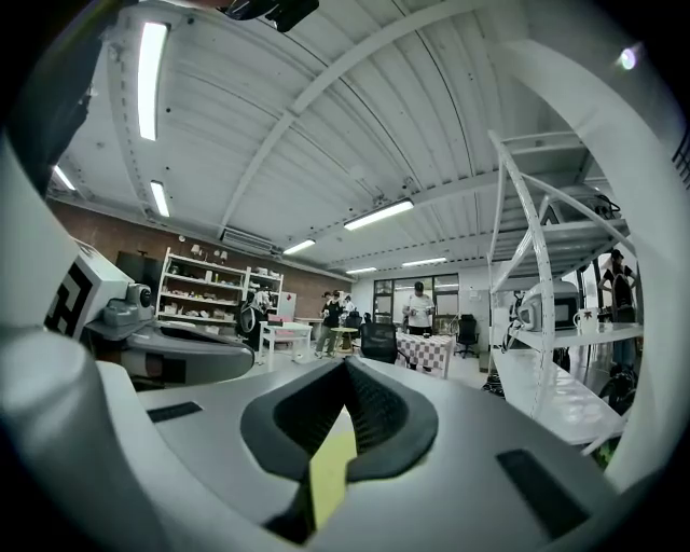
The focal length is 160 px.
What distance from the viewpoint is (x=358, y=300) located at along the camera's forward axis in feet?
17.539

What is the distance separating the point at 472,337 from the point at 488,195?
137.83 inches

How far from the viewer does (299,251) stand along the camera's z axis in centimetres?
486.5

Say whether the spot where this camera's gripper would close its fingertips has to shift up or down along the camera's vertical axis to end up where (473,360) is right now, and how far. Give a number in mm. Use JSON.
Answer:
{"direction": "down", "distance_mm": 1884}

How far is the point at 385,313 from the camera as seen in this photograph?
490.2 centimetres

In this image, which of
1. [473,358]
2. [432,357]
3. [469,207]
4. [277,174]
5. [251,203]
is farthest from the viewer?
[473,358]

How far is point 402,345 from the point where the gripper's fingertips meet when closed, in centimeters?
227.9

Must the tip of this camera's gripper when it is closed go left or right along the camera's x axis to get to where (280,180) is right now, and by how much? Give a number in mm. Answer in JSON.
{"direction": "left", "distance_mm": 950}

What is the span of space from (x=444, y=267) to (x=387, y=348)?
394.5 centimetres

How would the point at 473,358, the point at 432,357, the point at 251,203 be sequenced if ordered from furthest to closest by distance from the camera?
the point at 473,358 → the point at 251,203 → the point at 432,357

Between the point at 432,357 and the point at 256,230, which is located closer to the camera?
the point at 432,357

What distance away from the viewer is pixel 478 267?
408.8 centimetres

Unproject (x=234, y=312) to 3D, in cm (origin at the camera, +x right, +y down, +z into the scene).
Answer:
(-280.7, 85.6, 359.2)

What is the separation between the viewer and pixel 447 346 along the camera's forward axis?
185.6cm

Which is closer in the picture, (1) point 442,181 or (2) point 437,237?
(1) point 442,181

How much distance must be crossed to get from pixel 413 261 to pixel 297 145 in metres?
3.857

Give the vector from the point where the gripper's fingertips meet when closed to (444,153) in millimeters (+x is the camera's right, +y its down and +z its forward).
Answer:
(1134, -1480, 1323)

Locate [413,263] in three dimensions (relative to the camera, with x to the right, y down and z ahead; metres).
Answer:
(1.864, -0.401, 4.320)

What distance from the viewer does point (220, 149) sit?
139.3cm

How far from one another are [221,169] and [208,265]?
2253 millimetres

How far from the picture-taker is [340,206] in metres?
2.698

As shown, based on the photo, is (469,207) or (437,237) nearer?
(469,207)

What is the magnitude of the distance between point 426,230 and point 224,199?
158.07 inches

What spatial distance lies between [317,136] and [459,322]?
4922mm

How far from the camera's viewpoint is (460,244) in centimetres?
327.6

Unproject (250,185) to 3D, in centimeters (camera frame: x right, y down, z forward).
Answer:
(-150.1, -144.9, 215.0)

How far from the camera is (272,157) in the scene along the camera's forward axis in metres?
1.670
